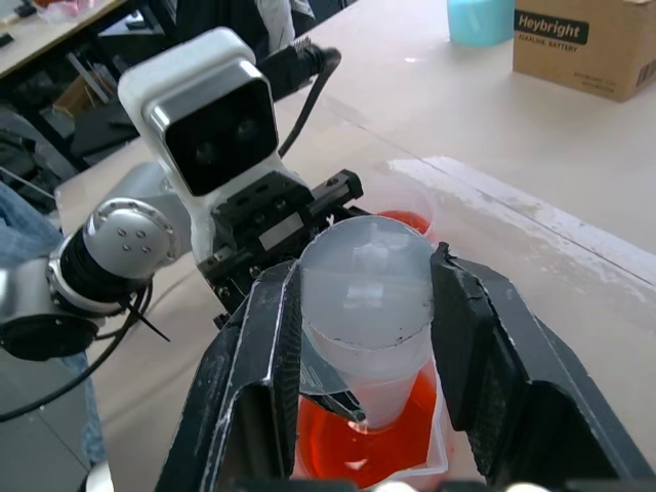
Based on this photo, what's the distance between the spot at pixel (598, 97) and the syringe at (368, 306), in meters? That's roughly 0.390 meters.
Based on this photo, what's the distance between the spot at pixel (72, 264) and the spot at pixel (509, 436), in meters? That's roughly 0.285 meters.
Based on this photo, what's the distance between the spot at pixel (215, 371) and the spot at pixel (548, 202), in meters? That's roughly 0.327 meters.
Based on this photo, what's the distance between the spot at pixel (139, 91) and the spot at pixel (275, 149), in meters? That's roughly 0.054 meters.
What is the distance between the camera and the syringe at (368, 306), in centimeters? Approximately 10.7 centimeters.
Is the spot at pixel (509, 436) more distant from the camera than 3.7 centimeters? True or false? True
